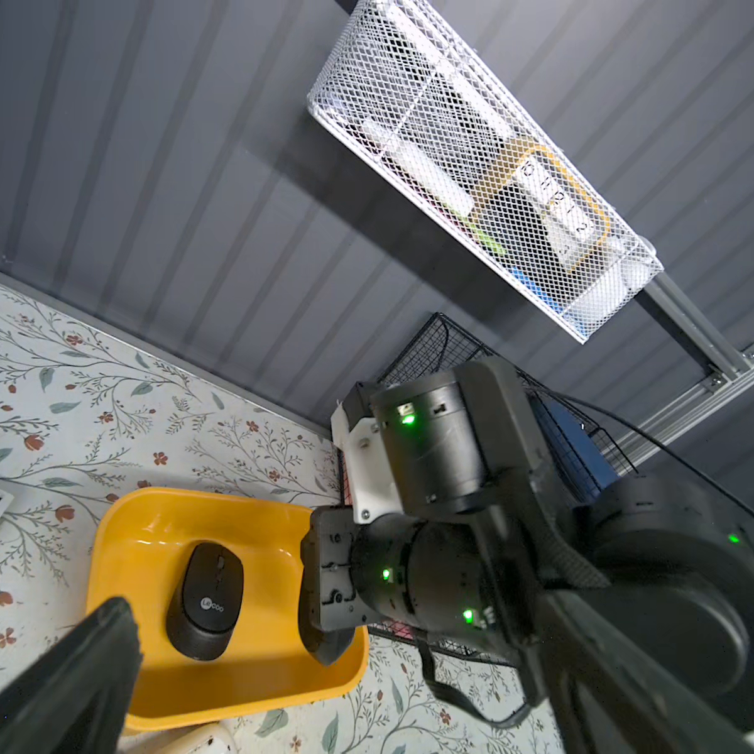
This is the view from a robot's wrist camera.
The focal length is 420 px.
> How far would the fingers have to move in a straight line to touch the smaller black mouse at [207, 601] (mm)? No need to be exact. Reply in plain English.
About 313 mm from the smaller black mouse at [207, 601].
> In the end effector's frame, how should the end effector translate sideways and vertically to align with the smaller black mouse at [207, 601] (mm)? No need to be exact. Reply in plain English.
In the gripper frame, pointing the fingers straight at the smaller black mouse at [207, 601] calls for a shift of 108 mm left and 234 mm down.
